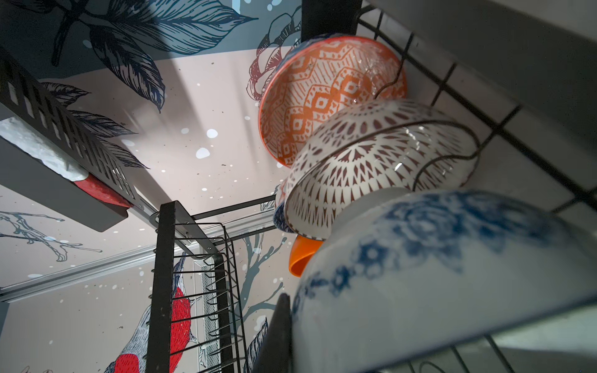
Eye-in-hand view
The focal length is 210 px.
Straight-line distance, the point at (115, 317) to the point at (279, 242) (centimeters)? Looks like 53.5 centimeters.
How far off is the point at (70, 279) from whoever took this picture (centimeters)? Roughly 66.4 centimeters from the viewpoint.
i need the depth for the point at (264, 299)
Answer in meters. Somewhere near 0.672 meters.
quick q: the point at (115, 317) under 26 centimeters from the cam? No
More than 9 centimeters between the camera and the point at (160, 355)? Yes
